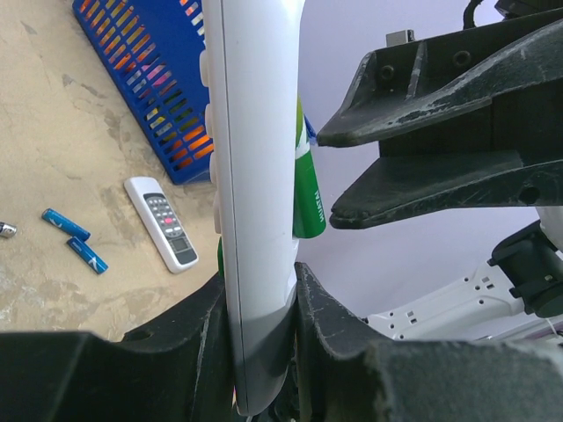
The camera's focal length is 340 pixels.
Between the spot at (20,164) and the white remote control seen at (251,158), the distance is 34.0 cm.
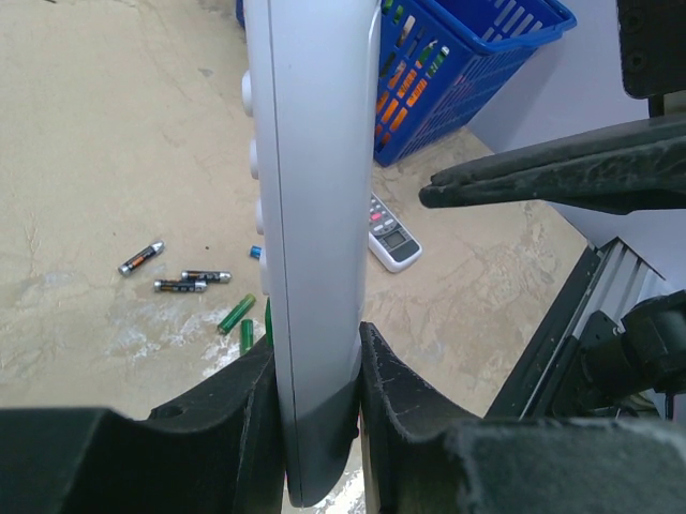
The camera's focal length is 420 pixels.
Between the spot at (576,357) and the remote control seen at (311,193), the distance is 52.6 cm.
